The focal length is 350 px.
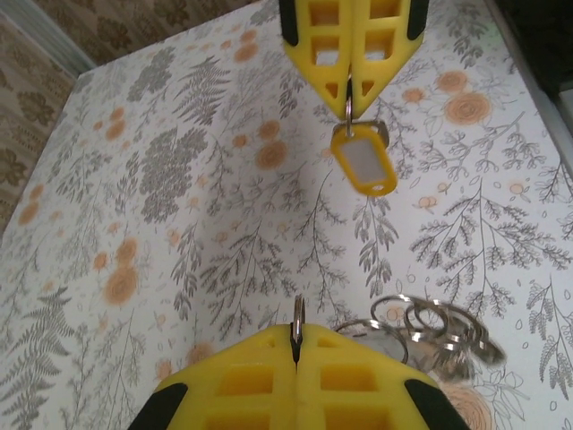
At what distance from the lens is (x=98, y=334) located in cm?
36.3

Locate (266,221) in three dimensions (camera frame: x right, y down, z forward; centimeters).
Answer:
(-2.3, 0.6, 35.2)

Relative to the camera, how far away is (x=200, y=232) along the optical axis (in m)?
0.378

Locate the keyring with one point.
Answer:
(439, 333)

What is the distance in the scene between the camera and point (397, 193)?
0.312 meters

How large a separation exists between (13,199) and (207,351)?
1.660ft

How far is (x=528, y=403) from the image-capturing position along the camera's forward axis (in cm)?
21.0

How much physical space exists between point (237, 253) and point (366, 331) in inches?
5.72

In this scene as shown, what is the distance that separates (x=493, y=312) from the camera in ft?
0.787

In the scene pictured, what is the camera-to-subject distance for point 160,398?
6.0 cm

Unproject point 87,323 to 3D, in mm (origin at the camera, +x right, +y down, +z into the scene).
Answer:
(-220, 118, 375)

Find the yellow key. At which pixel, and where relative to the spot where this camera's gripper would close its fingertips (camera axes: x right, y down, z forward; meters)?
(363, 161), offset (0.031, -0.058, 0.063)

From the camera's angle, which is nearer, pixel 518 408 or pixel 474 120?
pixel 518 408

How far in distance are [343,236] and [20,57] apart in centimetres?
71.9

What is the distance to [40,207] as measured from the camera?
1.716ft

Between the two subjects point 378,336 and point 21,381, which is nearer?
point 378,336

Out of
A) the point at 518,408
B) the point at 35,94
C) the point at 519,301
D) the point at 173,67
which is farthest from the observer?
the point at 35,94

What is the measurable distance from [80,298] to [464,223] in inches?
16.11

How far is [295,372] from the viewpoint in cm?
6.8
